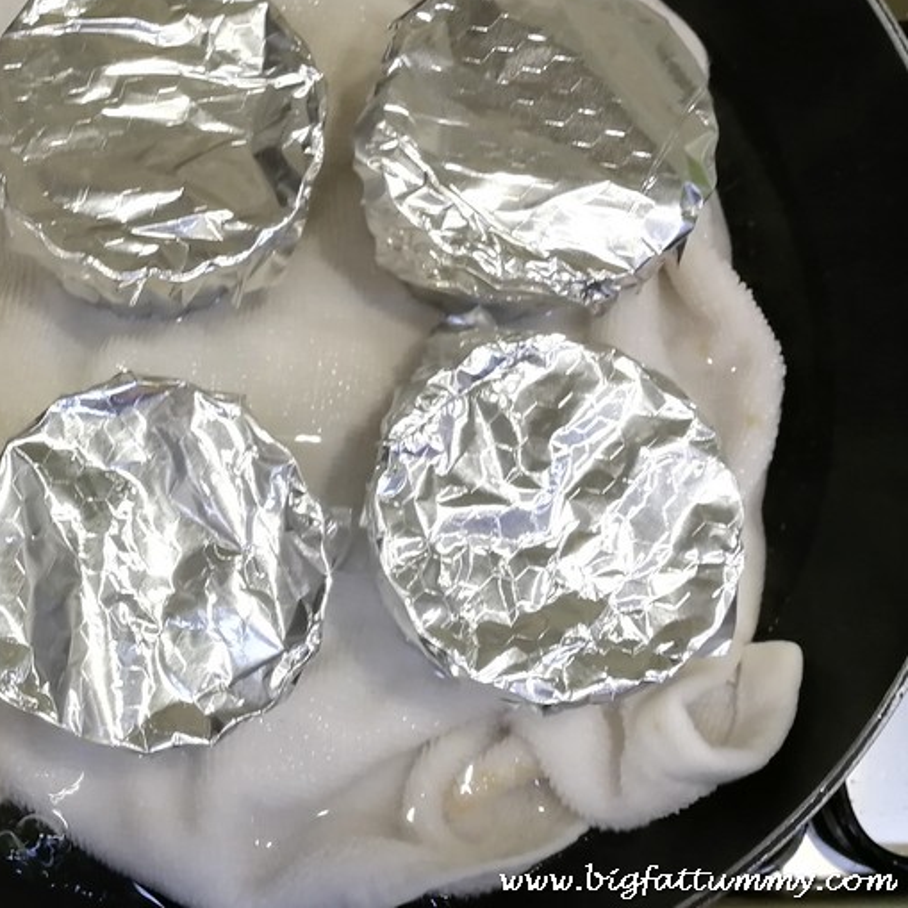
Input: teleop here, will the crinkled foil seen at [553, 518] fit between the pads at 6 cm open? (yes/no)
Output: No
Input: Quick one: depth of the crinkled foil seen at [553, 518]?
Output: About 37.7 cm.
